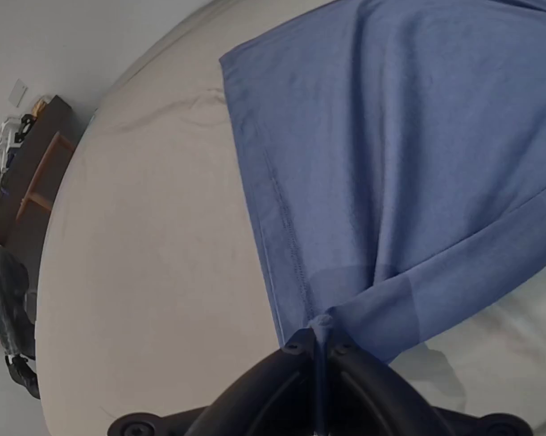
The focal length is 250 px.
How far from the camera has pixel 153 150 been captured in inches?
14.16

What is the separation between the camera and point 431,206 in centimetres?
14.2

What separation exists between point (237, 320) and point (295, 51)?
31.4cm

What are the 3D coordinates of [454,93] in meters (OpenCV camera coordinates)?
(0.148, -0.109, 0.158)

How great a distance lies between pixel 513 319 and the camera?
0.099 metres

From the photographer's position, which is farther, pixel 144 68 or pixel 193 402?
pixel 144 68

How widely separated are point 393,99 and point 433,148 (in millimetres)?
58

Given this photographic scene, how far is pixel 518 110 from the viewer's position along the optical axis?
4.81 inches

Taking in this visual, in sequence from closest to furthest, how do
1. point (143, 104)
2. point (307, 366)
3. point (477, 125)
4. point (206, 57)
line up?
point (307, 366) → point (477, 125) → point (206, 57) → point (143, 104)

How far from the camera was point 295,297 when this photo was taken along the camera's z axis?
0.158m

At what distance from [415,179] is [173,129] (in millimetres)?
336

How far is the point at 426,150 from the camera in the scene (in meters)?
0.155

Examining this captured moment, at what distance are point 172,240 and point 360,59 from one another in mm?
267

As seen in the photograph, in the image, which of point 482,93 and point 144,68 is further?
point 144,68

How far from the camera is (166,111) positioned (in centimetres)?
41.0

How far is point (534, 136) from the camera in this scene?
0.111 metres

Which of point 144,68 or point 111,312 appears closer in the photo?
point 111,312

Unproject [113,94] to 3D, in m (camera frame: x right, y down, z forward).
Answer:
(-0.716, -0.524, 0.892)

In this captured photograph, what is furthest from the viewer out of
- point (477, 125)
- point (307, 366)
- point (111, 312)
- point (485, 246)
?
point (111, 312)

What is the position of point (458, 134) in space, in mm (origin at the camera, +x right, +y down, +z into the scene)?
(135, -64, 146)

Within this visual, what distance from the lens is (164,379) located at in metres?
0.188

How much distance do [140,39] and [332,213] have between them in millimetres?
1395

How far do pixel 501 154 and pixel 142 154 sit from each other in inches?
17.78
